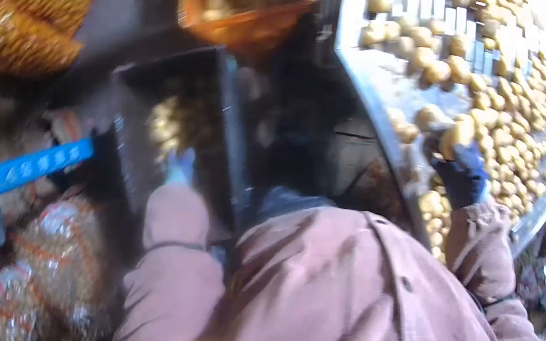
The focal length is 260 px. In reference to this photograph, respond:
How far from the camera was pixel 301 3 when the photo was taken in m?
0.50

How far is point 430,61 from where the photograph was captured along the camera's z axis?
0.37 m

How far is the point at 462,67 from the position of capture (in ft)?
1.20

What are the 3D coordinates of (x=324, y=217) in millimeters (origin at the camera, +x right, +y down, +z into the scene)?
(67, 62, 333)

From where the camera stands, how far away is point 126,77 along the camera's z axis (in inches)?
37.61

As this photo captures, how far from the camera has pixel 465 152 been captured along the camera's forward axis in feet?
0.92

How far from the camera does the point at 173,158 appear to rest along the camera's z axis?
58.2cm

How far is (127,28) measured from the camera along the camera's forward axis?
0.88 m

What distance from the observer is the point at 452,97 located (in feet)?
1.27

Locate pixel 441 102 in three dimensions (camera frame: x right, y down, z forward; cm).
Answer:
(31.6, -12.3, 39.5)

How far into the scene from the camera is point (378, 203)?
1240 millimetres

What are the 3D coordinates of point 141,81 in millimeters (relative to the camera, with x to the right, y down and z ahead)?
(-570, -380, 964)
